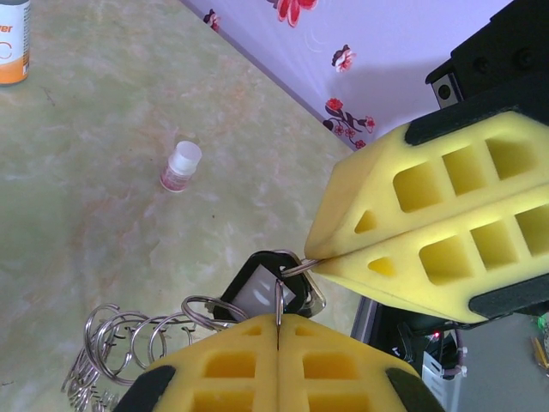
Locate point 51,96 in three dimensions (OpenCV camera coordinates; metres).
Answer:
(-0.227, -0.111, 0.338)

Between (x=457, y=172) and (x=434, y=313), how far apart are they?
1.41 inches

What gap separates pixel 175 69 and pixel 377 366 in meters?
0.497

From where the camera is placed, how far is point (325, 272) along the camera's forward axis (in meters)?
0.085

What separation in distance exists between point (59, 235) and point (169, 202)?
0.336 ft

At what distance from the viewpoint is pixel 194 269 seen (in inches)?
12.33

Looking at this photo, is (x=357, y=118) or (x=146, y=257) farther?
(x=357, y=118)

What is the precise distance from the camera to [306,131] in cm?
57.7

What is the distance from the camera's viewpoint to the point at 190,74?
49.3 cm

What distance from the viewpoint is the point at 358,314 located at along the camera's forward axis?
1.290 ft

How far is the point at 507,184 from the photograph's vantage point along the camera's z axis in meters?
0.079

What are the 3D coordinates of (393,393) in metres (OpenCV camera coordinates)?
(0.020, 0.032, 0.057)

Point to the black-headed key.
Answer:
[262, 292]

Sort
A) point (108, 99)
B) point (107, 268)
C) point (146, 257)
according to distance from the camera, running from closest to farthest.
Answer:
1. point (107, 268)
2. point (146, 257)
3. point (108, 99)

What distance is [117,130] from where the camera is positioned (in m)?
0.359

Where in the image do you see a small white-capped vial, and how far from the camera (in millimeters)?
[180,166], 325 millimeters

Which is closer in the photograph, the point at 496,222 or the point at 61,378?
the point at 496,222

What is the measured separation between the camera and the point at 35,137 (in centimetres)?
30.3

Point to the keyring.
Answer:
(120, 343)

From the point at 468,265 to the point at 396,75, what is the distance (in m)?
0.584
